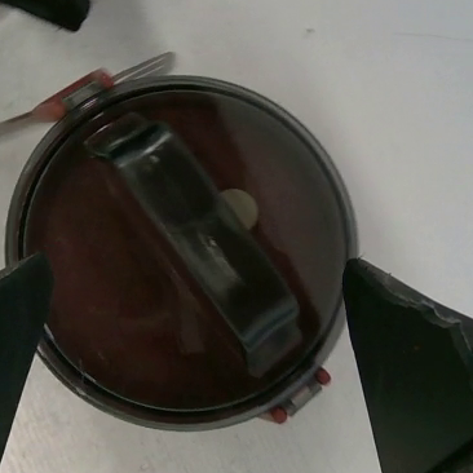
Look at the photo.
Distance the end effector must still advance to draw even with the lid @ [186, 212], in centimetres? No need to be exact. 3 centimetres
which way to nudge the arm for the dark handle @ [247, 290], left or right Right
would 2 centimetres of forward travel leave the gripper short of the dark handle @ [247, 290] Nope
